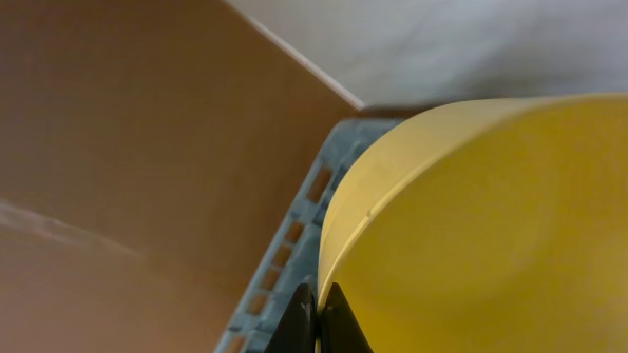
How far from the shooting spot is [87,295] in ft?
1.702

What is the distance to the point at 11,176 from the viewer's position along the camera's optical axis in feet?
1.508

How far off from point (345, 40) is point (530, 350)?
0.435 meters

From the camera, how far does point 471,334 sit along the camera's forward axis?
0.153 meters

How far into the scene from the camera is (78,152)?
489 mm

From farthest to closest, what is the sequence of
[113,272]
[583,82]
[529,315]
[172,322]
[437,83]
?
[172,322] → [113,272] → [437,83] → [583,82] → [529,315]

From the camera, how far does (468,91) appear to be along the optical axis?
1.442 ft

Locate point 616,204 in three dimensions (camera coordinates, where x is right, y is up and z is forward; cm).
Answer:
(11.7, -1.1, 12.8)

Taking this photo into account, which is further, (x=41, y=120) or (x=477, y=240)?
(x=41, y=120)

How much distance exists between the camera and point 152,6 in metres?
0.504

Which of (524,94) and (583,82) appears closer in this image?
(583,82)

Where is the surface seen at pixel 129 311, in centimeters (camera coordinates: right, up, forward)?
(-29.4, -21.6, 54.8)

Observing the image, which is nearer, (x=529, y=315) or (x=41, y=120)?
(x=529, y=315)

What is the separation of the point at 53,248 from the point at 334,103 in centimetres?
50.6

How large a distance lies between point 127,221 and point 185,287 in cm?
14.7

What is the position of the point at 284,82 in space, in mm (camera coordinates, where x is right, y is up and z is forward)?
(-52, 166, 610)

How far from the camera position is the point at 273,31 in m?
0.573

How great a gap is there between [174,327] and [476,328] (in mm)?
563

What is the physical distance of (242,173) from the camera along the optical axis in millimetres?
599

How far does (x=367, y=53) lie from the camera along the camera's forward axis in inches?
19.12

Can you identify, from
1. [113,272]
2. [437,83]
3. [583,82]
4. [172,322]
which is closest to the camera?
[583,82]

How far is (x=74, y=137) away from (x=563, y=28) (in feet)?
1.916

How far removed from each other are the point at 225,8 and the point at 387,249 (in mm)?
529
